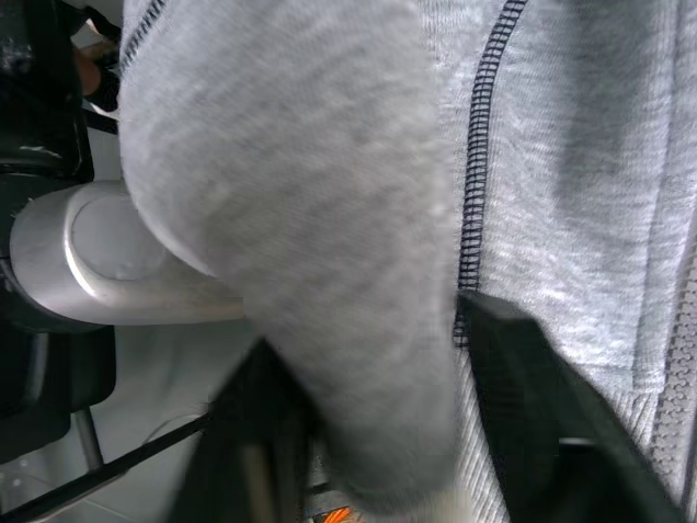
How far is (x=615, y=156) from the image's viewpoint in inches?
3.82

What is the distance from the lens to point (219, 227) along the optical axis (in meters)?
0.062

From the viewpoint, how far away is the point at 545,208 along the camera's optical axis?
10.4cm

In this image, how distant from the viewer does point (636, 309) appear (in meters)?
0.099

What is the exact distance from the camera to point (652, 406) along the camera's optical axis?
0.328ft

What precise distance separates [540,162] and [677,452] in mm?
77

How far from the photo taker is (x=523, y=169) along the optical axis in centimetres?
10.4

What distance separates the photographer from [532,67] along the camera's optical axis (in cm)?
10.3

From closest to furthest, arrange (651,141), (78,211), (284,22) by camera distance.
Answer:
1. (284,22)
2. (651,141)
3. (78,211)

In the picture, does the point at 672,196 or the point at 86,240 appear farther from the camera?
the point at 86,240

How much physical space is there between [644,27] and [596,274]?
5.8 centimetres

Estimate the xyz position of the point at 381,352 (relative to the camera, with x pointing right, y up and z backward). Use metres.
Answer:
(0.005, -0.013, -0.064)

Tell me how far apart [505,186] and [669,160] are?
0.035 m

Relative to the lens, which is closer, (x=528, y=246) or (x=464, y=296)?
(x=464, y=296)

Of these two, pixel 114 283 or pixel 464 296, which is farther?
pixel 114 283

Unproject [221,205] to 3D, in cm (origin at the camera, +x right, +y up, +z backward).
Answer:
(-1.8, 0.8, -6.2)

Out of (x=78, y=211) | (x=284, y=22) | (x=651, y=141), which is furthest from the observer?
(x=78, y=211)

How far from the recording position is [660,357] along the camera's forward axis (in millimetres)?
101

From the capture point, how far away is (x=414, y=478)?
71 millimetres

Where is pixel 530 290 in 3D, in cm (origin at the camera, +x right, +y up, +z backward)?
(4.4, -0.7, -10.4)

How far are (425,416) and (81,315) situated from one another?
24.4 centimetres

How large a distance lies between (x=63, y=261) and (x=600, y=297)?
0.248 m

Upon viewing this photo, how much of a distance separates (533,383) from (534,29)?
0.085 meters
